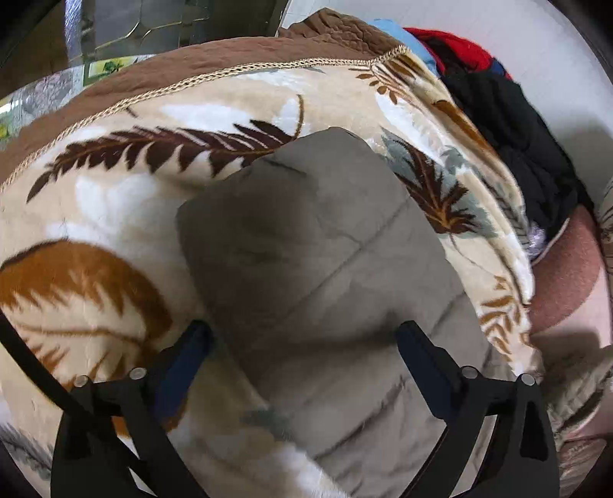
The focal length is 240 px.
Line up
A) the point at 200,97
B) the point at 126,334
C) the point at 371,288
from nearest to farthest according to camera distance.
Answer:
the point at 126,334, the point at 371,288, the point at 200,97

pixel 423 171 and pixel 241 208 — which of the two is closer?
pixel 241 208

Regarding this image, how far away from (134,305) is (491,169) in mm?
361

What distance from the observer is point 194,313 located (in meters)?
0.10

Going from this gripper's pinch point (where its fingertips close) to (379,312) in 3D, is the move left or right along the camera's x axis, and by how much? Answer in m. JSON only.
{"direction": "right", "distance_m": 0.038}

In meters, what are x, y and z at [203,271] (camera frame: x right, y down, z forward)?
(-0.048, 0.007, 0.104)

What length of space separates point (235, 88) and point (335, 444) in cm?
25.9

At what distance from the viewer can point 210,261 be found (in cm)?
10.5

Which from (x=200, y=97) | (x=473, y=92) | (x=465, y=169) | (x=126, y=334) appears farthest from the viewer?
(x=473, y=92)

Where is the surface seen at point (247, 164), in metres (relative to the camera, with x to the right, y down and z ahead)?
(-0.036, -0.057, 0.135)

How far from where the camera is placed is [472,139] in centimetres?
21.0

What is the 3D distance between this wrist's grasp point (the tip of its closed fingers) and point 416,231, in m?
0.09

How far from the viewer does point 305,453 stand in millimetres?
87

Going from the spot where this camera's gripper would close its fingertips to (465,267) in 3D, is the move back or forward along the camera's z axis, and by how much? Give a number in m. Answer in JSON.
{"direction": "forward", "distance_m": 0.039}

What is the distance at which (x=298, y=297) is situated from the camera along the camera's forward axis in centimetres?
10.6

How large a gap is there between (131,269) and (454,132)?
0.34 m

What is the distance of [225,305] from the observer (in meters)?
0.10

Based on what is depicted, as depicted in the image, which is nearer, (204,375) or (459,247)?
(204,375)

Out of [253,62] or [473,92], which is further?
[473,92]

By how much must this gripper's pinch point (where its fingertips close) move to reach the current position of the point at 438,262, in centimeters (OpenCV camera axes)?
(8.8, -3.1, 0.7)

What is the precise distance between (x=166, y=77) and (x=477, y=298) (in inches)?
13.62

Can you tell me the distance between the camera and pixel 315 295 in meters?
0.11

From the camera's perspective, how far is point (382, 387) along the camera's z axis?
0.10m

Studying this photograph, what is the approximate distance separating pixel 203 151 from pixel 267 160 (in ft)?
0.15

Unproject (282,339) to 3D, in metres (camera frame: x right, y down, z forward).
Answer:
(-0.010, 0.037, 0.100)

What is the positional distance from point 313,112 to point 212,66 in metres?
0.12

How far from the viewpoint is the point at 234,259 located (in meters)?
0.11
